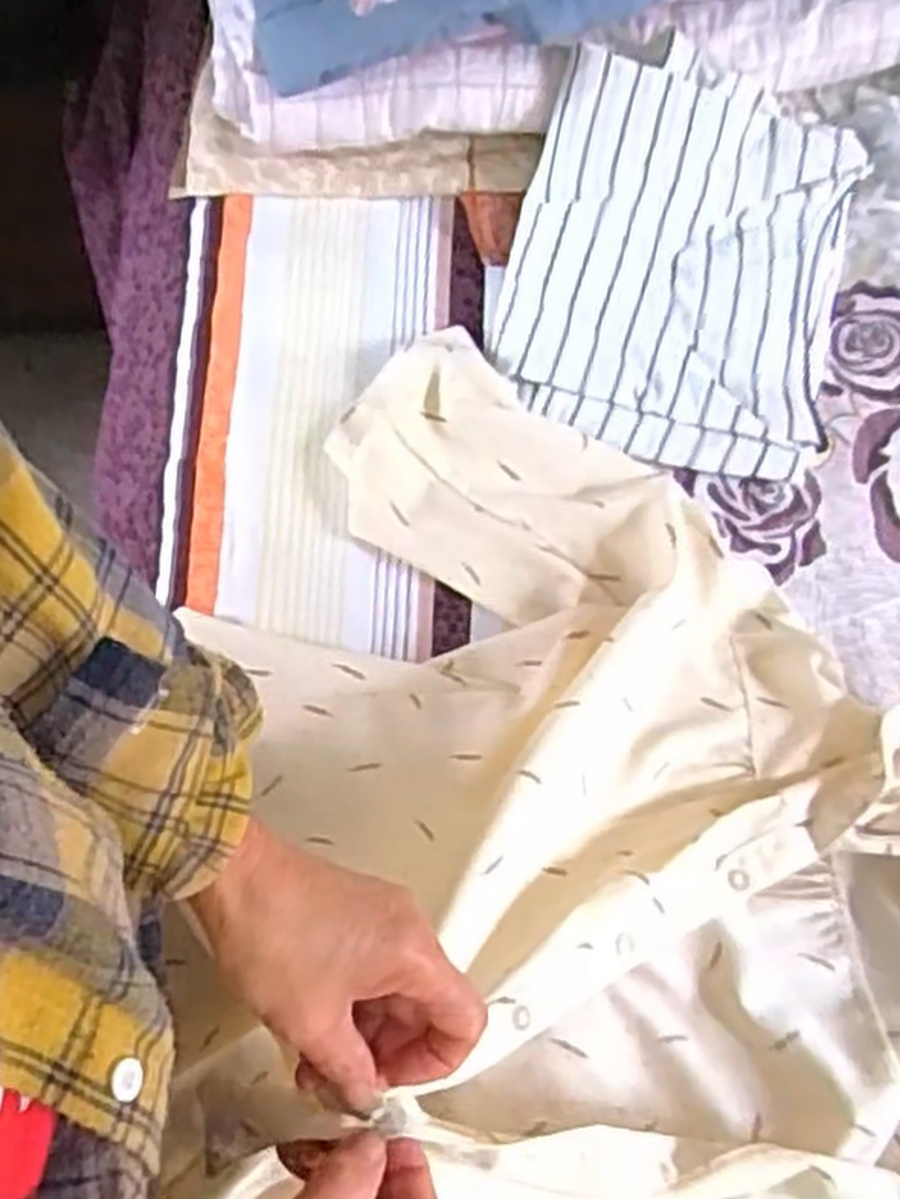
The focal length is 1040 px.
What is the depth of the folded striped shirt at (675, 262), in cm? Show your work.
Opposite edges: (740, 85), (634, 460)
Actual span ≈ 25.5 cm
Apparent span = √((740 − 634)² + (460 − 85)²) = 390 px
Depth = focal length × actual span / apparent span = 1040 × 25.5 / 390 = 68.0 cm
